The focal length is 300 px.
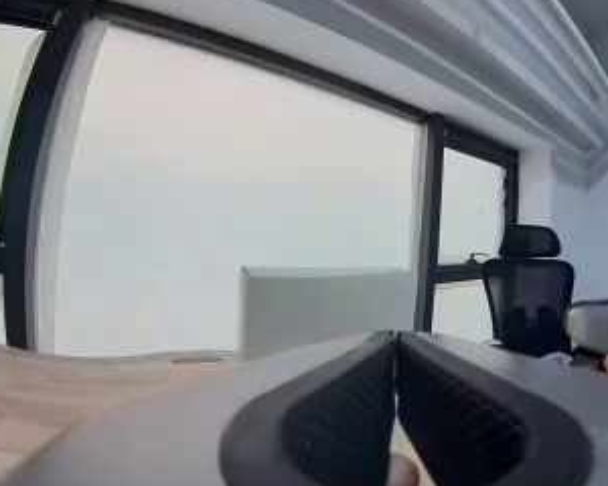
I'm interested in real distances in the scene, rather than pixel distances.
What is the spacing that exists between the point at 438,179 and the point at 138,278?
144.1cm

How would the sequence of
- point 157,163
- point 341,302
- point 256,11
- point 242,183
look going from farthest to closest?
1. point 242,183
2. point 157,163
3. point 256,11
4. point 341,302

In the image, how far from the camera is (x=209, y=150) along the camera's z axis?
1152 mm

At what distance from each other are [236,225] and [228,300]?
28.8cm

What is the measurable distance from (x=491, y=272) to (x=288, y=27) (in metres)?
1.42

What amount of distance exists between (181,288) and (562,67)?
208.5 centimetres

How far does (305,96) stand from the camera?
1274mm

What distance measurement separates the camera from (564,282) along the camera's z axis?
1.22 m

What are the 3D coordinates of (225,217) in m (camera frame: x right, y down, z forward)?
(-0.298, -0.091, 1.205)

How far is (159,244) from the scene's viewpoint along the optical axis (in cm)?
112.0

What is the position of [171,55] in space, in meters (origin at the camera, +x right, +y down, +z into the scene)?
(-0.544, -0.676, 1.044)

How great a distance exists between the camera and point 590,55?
0.86m

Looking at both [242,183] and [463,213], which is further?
[463,213]

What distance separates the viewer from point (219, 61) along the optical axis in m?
1.12

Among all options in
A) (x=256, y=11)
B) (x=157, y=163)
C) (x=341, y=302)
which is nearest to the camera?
(x=341, y=302)

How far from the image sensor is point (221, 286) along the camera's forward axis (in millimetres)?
1223

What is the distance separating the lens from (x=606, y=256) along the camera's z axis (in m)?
1.86

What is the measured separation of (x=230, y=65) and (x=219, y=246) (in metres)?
0.71

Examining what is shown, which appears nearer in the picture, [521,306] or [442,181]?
[521,306]

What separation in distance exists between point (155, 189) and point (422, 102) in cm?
127.4

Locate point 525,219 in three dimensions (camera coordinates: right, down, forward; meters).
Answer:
(1.543, -0.111, 1.792)

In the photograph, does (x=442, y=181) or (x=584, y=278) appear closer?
(x=442, y=181)

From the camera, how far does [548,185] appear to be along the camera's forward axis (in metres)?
1.63
